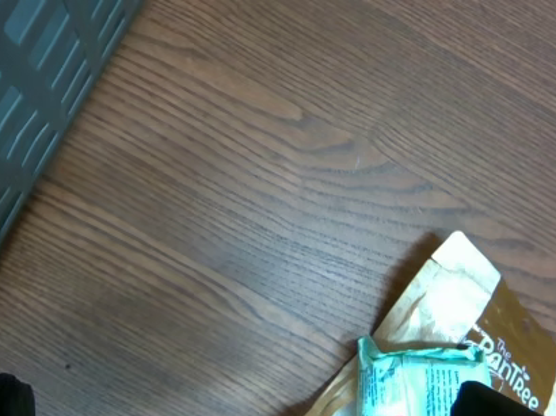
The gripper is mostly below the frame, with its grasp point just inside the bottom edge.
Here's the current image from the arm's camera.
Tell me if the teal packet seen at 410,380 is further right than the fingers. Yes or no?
yes
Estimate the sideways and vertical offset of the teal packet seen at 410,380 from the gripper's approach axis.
Move the gripper 98 millimetres to the right and 107 millimetres down.
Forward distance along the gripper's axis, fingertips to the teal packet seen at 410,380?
120 millimetres in the pointing direction.
